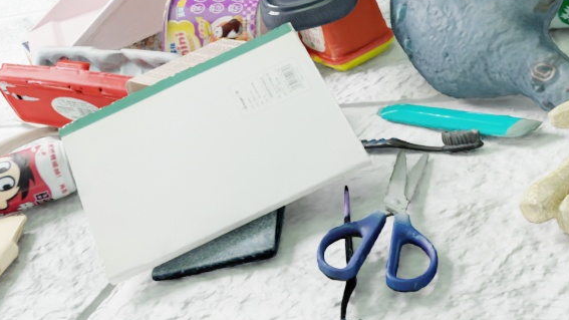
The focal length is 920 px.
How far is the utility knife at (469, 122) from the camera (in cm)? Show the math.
Edges: (379, 111), (534, 129)
True size across the view ~ 12.3 cm
Size in the image = sqrt((534 - 379)**2 + (129 - 111)**2) = 156 px
Depth = focal length * true size / size in the image = 920 * 12.3 / 156 = 72.5 cm
